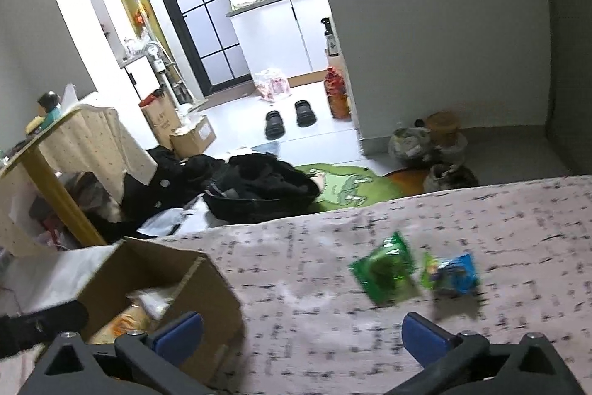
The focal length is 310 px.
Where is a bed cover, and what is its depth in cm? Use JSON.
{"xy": [545, 244], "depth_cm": 25.2}
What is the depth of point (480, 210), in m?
0.32
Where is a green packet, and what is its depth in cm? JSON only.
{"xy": [384, 272], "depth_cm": 29.2}
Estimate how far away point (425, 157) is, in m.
1.08
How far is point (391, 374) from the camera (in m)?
0.24
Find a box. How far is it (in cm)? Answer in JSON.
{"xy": [160, 113], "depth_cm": 163.1}
